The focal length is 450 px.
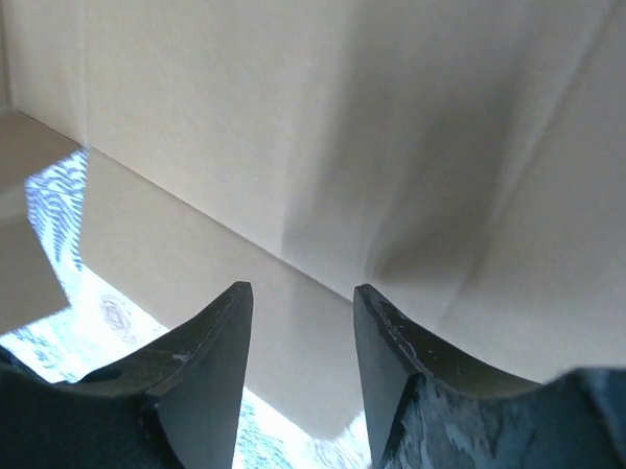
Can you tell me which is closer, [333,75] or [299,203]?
[333,75]

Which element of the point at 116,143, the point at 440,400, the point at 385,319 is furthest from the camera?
the point at 116,143

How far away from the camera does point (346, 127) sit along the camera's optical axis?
0.466ft

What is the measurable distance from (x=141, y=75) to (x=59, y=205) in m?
0.113

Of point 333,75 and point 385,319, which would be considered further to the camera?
point 333,75

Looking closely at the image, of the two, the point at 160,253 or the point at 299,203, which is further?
the point at 160,253

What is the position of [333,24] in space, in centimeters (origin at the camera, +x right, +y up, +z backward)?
(0.6, 6.2, -13.3)

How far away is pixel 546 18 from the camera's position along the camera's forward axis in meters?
0.107

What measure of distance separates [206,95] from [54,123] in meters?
0.109

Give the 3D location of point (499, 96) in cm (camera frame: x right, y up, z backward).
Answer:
(4.8, 3.5, -11.7)

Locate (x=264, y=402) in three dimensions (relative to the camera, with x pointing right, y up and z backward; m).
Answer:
(-0.023, -0.081, -0.216)

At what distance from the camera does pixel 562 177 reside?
0.379 feet

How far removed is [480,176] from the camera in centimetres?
12.6

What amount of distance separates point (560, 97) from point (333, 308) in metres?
0.101

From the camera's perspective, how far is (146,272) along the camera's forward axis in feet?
0.752

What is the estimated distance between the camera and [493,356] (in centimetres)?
14.3

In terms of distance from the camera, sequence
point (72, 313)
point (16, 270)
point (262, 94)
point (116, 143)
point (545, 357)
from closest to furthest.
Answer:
point (545, 357) < point (262, 94) < point (116, 143) < point (16, 270) < point (72, 313)

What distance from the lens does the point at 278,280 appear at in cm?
18.2

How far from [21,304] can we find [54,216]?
0.052m

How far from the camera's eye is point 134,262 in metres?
0.233

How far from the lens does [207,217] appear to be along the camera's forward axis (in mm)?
192

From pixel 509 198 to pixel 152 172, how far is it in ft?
0.487

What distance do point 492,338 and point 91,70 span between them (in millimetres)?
196
